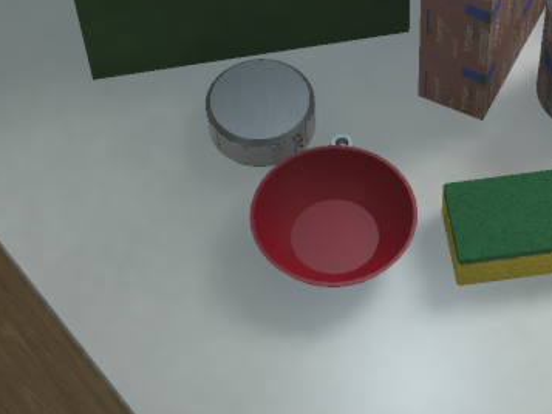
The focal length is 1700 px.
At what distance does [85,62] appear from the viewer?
139.7 centimetres

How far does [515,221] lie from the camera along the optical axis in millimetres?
1248

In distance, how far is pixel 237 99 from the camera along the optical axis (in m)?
1.325

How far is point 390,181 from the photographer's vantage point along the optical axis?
1.286 m

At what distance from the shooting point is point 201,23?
1349 mm

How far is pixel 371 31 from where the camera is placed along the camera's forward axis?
54.73 inches

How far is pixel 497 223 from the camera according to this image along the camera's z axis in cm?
124.8

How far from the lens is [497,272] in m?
1.252
